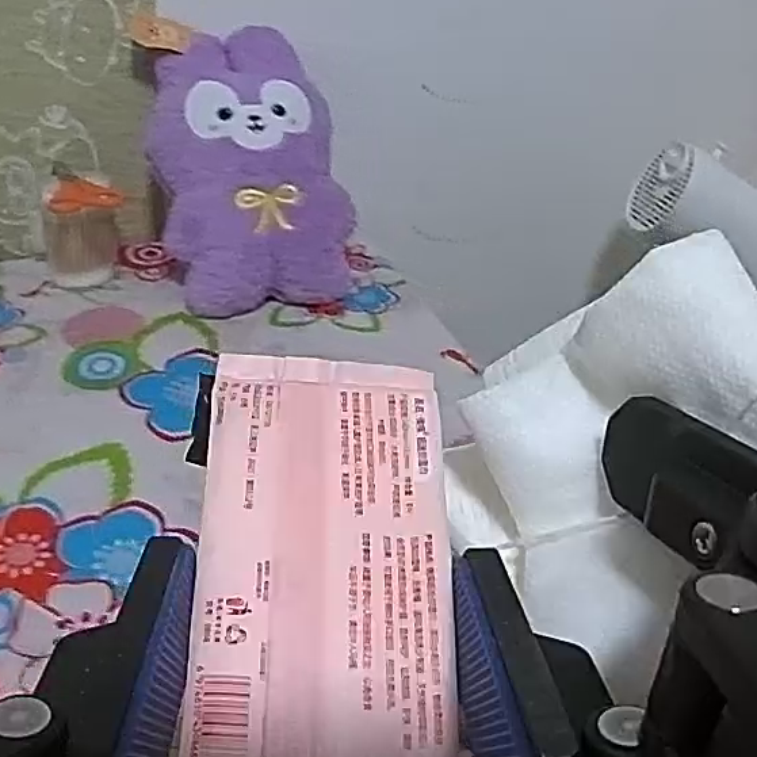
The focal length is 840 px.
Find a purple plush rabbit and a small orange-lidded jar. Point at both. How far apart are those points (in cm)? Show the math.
Purple plush rabbit: pixel (257, 168), depth ≈ 56.1 cm
Small orange-lidded jar: pixel (81, 229), depth ≈ 58.0 cm
Offset across the image ≈ 13.4 cm
Depth offset = 58.0 - 56.1 = 1.9 cm
Straight-line distance = √(offset across the image² + depth offset²) = √(13.4² + 1.9²) = 13.5 cm
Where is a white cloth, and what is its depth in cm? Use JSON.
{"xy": [647, 378], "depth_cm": 13.1}
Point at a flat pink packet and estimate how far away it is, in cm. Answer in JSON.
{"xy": [325, 595], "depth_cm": 11.8}
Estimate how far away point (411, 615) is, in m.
0.117
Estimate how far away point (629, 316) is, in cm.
13.3
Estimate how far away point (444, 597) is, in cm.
11.9
